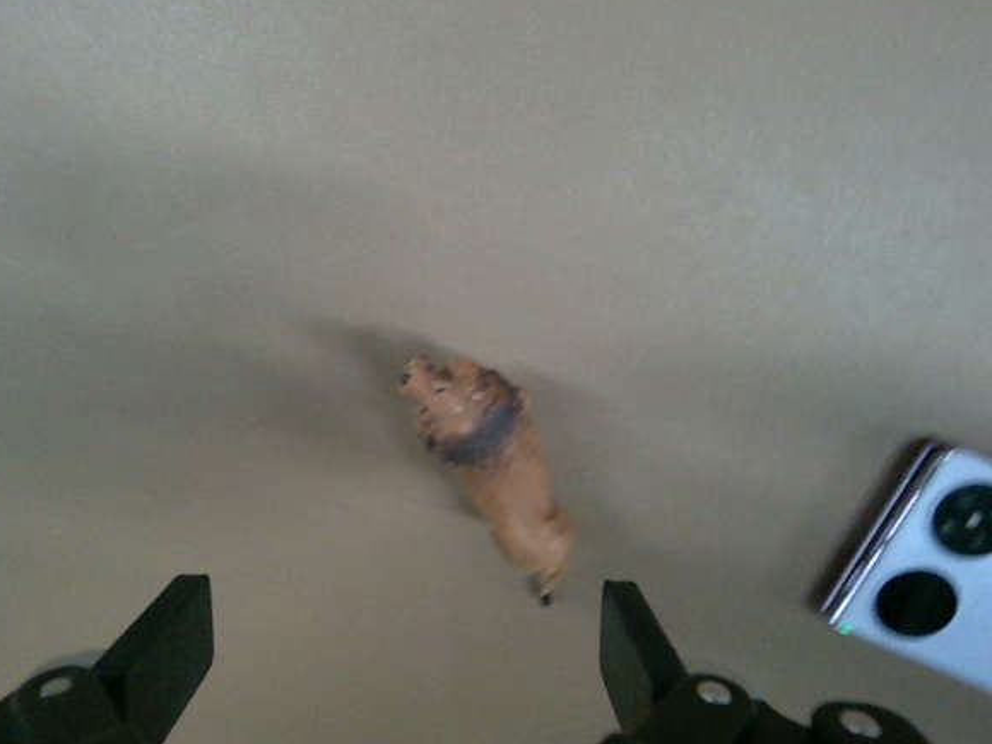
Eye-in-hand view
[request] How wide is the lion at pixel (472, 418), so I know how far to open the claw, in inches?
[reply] About 1.2 in across.
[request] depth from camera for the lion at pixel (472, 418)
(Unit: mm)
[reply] Approximately 191 mm.
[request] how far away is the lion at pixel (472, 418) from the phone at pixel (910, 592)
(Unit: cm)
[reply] Best guess: 20.5 cm.
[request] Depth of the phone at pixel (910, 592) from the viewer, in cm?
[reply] It's 26.2 cm away.
